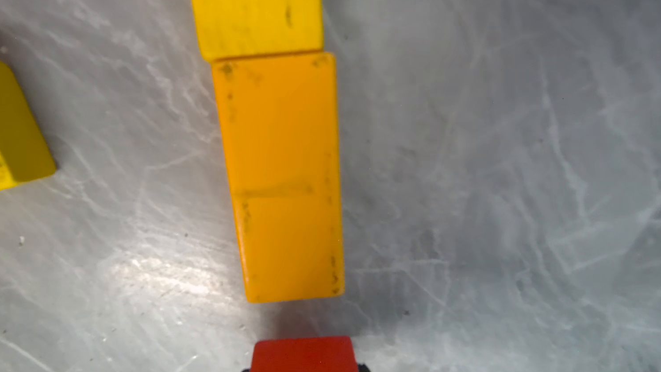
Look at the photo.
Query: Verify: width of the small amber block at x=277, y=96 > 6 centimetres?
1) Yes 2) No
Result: 2
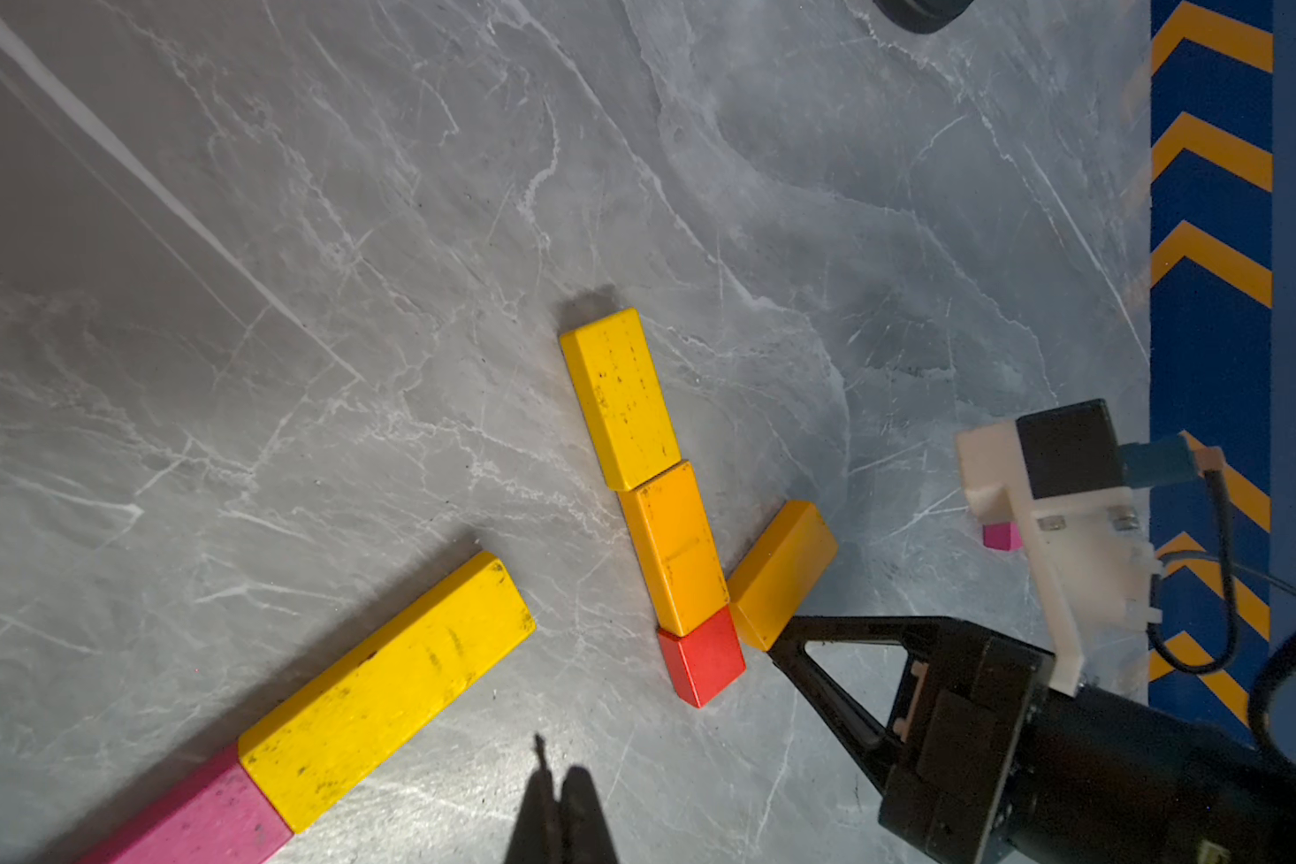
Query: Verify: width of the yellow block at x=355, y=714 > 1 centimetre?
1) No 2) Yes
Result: 2
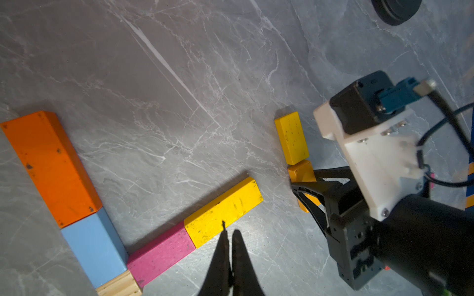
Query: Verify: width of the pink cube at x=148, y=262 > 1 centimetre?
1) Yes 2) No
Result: 1
